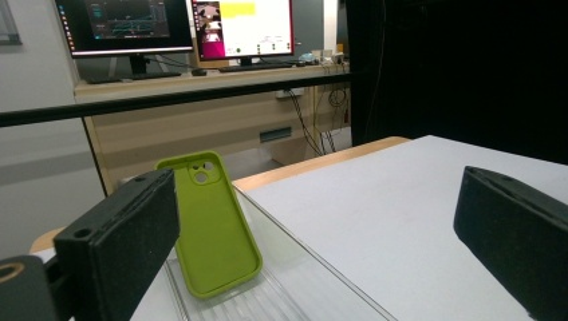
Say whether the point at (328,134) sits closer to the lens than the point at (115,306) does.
No.

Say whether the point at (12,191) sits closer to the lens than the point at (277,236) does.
No.

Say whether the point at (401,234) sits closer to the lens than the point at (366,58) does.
Yes.

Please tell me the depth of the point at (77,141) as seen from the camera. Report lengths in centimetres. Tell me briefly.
Measured from the camera, the point at (77,141) is 121 centimeters away.

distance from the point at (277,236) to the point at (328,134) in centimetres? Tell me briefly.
A string stretched from the point at (277,236) to the point at (328,134) would measure 158 centimeters.

